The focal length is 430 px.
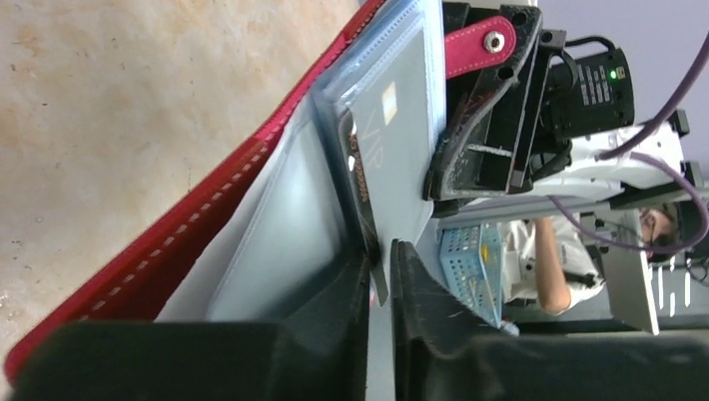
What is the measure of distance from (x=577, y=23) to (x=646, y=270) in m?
0.597

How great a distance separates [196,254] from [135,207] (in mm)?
196

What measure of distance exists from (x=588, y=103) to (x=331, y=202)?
23.8cm

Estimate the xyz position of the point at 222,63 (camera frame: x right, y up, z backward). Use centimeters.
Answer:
(-10.5, 11.0, -35.1)

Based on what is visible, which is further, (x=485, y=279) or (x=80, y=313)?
(x=485, y=279)

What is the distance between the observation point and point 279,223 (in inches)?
3.91

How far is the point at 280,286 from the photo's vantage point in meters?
0.103

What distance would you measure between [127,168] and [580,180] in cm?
42.7

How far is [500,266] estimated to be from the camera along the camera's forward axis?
105.9cm

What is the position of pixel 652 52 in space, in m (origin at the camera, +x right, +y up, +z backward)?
(0.458, 0.228, -0.622)

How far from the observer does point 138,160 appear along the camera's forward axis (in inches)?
10.57

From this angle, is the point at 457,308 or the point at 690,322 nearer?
the point at 457,308

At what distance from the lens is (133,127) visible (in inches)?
10.58

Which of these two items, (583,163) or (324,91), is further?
(583,163)

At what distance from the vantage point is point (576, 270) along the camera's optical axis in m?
1.359

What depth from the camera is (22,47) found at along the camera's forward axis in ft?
0.717

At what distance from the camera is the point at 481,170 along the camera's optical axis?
22.4cm
